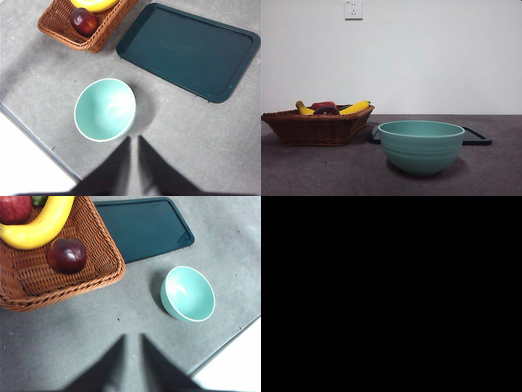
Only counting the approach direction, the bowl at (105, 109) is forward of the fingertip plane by 24.7 centimetres.
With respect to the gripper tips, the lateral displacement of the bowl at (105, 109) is 6.0 centimetres left.
